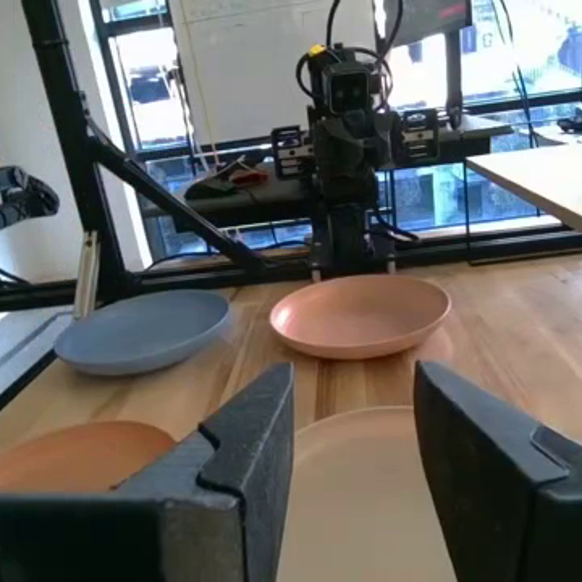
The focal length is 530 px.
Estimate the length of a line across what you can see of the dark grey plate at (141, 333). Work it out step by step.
Actual size: about 19.1 cm
Edges: (58, 355), (229, 312)
Size in the image = sqrt((229 - 58)^2 + (355 - 312)^2) = 176 px
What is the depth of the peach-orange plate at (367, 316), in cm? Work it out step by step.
Actual size: about 19.0 cm
Edges: (272, 325), (449, 309)
Size in the image = sqrt((449 - 272)^2 + (325 - 309)^2) = 178 px
Depth = focal length * actual size / size in the image = 530 * 19.0 / 178 = 56.6 cm
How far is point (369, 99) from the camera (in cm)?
57.4
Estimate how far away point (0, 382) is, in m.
0.572
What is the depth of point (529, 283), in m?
0.639
